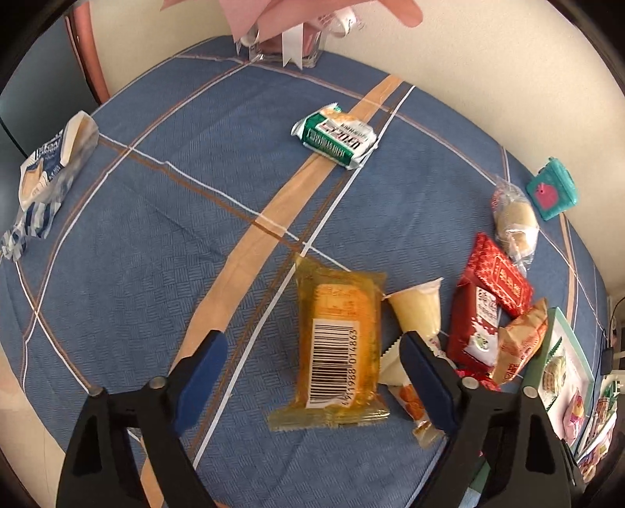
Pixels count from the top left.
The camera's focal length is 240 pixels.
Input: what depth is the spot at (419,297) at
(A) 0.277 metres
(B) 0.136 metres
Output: (B) 0.136 metres
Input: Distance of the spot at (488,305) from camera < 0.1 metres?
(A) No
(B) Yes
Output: (A) No
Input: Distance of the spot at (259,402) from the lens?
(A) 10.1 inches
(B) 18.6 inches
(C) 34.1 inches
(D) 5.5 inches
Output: (D) 5.5 inches
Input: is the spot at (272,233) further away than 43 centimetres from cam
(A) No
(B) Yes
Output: (A) No
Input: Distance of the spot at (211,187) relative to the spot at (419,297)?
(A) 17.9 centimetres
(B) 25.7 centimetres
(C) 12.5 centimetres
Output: (A) 17.9 centimetres
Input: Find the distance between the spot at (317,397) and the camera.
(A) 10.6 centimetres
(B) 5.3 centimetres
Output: (A) 10.6 centimetres
